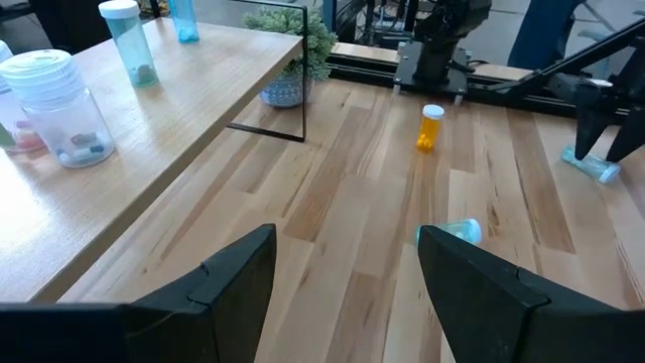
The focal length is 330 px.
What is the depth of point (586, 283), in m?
0.314
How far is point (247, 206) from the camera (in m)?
0.377
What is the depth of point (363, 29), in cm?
254.3
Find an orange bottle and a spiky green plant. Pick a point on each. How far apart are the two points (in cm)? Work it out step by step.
Orange bottle: pixel (433, 111), depth ≈ 42.9 cm
Spiky green plant: pixel (280, 20), depth ≈ 45.5 cm
Difference in the image plane ≈ 24.5 cm
Depth difference = 45.5 - 42.9 = 2.6 cm
Total distance = √(difference in the image plane² + depth difference²) = √(24.5² + 2.6²) = 24.6 cm
